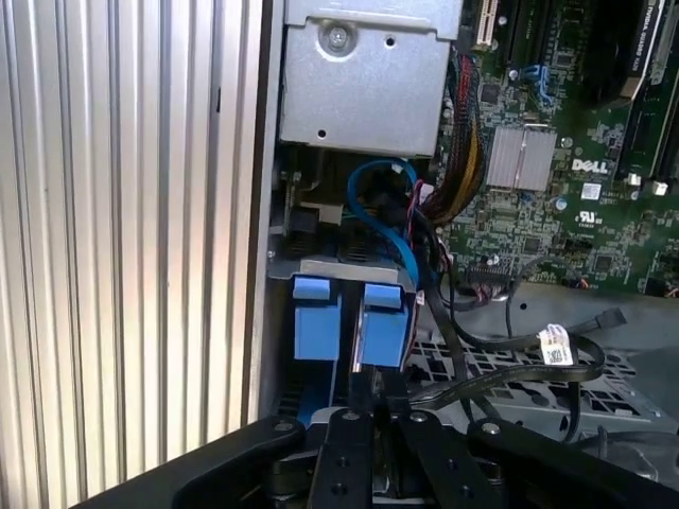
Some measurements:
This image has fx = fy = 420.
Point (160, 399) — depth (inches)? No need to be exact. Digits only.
15
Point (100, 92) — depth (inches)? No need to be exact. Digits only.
13
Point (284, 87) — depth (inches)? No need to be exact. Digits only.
6
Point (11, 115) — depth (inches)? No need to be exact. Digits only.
13
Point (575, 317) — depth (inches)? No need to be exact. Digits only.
13
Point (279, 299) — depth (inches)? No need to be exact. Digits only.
9
